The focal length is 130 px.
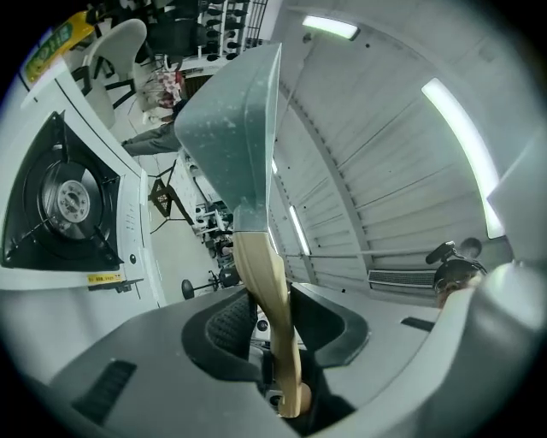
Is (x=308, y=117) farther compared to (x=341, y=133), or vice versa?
(x=308, y=117)

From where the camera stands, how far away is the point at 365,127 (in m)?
1.272

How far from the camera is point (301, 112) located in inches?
84.05

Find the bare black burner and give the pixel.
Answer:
(63,201)

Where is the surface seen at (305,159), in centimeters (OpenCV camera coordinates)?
(73.1, -136.3, 264.5)

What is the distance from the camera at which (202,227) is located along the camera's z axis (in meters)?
3.447

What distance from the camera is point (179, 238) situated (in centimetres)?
232.8

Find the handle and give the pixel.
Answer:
(264, 283)

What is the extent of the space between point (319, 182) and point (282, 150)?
5.319 feet

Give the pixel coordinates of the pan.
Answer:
(231, 121)

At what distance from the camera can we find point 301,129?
7.869 ft

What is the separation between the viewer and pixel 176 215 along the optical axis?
97.04 inches

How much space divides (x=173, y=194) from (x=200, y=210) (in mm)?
2579

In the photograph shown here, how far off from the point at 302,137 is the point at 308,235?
2.395 metres

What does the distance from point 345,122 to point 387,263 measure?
86.20 inches

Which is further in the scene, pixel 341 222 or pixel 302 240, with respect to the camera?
pixel 302 240

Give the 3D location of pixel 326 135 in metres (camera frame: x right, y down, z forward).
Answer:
(0.941, -1.504, 1.929)

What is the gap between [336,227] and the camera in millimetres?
2392

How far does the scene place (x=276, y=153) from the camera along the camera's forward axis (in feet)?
12.091

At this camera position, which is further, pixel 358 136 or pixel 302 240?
pixel 302 240
